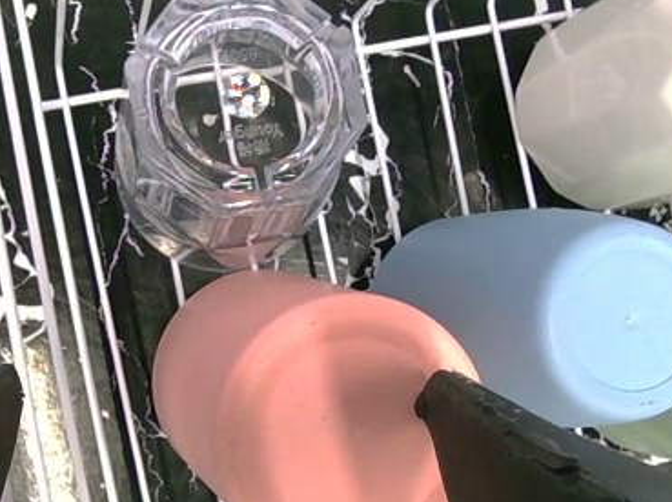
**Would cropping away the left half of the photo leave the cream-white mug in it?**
yes

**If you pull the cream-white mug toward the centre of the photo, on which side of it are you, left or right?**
left

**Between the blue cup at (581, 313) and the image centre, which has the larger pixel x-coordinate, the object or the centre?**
the object

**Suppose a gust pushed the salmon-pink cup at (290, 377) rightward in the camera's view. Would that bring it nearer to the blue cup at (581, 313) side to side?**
yes

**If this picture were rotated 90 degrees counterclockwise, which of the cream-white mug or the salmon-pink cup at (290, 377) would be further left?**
the cream-white mug

